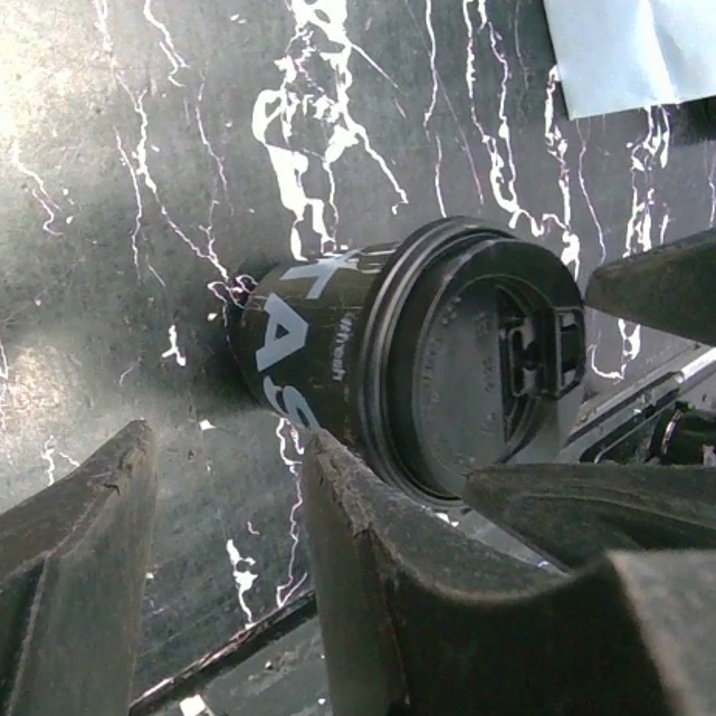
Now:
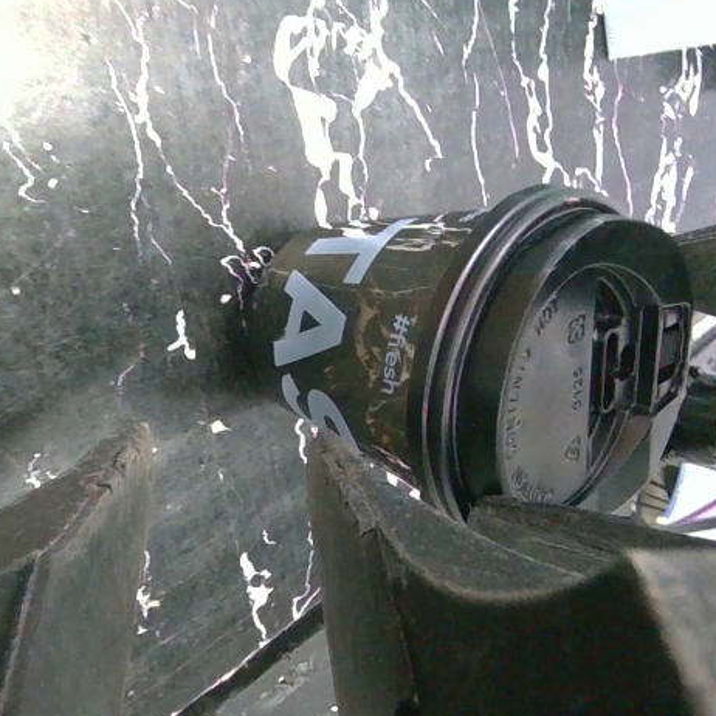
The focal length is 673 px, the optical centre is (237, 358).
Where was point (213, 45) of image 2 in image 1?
[200, 114]
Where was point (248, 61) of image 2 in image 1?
[230, 125]
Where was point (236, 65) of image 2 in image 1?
[219, 129]
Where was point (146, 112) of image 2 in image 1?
[145, 165]
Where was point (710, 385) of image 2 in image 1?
[705, 419]
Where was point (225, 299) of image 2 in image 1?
[211, 317]
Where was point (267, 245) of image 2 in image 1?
[249, 274]
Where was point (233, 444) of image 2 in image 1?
[219, 440]
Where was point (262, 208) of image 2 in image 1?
[243, 243]
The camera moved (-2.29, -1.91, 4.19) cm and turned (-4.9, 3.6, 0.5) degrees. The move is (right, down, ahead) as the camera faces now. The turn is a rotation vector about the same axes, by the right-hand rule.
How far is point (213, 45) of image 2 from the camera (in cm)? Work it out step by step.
Match in image 1: (200, 114)
Lens distortion: small
With the camera's turn undone = (200, 114) rotated by (4.9, -3.6, -0.5) degrees = (153, 46)
Disparity in x = 153 - 213 = -60 px
Pixels from centre = 153 - 237 = -84 px
Depth = (focal length * move right - pixels from centre * move ahead) / disparity = (673 * (-2.29) - (-84) * 4.19) / (-60) = (-1541.17 - (-351.96)) / (-60) = -1189.21 / (-60) = 19.8 cm
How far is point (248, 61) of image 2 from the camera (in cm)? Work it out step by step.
Match in image 1: (230, 125)
Lens distortion: small
With the camera's turn undone = (230, 125) rotated by (4.9, -3.6, -0.5) degrees = (184, 58)
Disparity in x = 184 - 248 = -64 px
Pixels from centre = 184 - 237 = -53 px
Depth = (focal length * move right - pixels from centre * move ahead) / disparity = (673 * (-2.29) - (-53) * 4.19) / (-64) = (-1541.17 - (-222.07)) / (-64) = -1319.1 / (-64) = 20.6 cm
